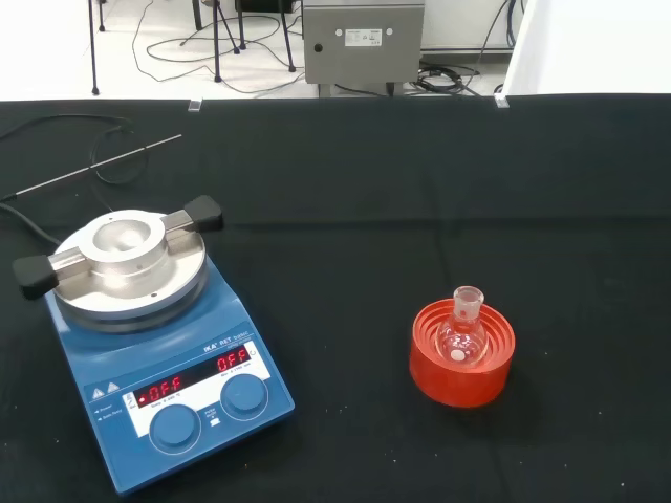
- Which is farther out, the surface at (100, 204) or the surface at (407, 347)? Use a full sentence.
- Of the surface at (100, 204) and the surface at (407, 347), the one sitting further away is the surface at (100, 204).
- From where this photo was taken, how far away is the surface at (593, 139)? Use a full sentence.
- The surface at (593, 139) sits 0.965 metres from the camera.
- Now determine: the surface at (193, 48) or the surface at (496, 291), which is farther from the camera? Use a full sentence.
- For the surface at (193, 48) versus the surface at (496, 291), the deeper object is the surface at (193, 48).
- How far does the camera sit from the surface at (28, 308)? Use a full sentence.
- The estimated depth of the surface at (28, 308) from the camera is 0.690 metres.
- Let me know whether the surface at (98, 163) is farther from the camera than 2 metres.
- no
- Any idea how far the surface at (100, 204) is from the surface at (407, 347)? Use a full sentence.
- The real-world distance between the surface at (100, 204) and the surface at (407, 347) is approximately 0.446 metres.
